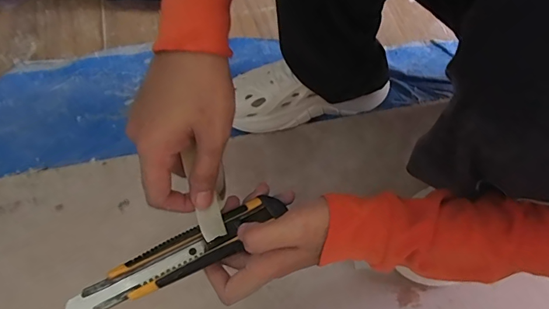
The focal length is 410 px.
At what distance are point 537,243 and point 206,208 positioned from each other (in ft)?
0.789

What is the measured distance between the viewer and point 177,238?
31.3 cm

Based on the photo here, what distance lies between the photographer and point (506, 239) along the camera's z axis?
0.890ft

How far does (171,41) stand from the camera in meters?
0.274

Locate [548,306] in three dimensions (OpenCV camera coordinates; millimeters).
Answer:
(335, 186, 467)

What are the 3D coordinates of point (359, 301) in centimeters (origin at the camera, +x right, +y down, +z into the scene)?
(10.3, 17.6, 48.2)

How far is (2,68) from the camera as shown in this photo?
0.739m

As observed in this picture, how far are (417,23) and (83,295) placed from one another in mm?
699

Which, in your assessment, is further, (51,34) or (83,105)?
(51,34)

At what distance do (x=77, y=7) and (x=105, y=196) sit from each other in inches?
16.51

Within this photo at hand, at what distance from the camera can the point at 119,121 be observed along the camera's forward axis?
2.147 feet

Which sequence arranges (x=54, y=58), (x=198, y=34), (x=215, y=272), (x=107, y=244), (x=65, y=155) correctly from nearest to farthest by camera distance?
(x=198, y=34) → (x=215, y=272) → (x=107, y=244) → (x=65, y=155) → (x=54, y=58)

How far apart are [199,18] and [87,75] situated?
52.3 cm

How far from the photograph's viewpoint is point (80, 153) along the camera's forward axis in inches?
25.28

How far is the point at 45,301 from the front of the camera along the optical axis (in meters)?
0.512

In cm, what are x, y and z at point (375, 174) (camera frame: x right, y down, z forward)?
(14.1, 2.8, 55.4)

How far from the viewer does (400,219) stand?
0.284 m

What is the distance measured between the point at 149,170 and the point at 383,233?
6.53 inches

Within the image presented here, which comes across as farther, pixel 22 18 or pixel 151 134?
pixel 22 18

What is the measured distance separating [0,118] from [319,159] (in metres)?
0.505

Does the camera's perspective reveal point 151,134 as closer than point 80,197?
Yes

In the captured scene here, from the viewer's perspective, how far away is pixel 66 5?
795mm

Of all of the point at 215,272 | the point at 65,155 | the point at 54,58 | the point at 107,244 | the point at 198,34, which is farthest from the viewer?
the point at 54,58
